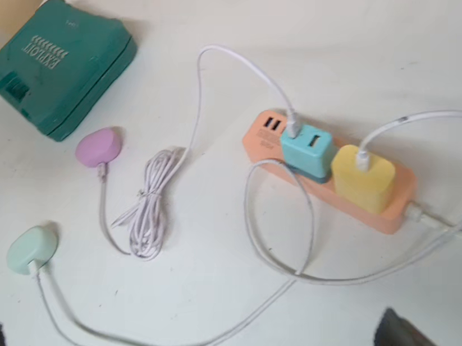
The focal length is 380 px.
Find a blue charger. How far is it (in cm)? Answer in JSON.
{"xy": [307, 149], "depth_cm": 32.3}
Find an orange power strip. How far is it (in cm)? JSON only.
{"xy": [390, 218], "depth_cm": 30.7}
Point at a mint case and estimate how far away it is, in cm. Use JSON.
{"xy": [33, 247], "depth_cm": 46.7}
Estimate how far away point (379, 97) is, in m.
0.39
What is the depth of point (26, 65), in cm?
62.1
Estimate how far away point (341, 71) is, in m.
0.43
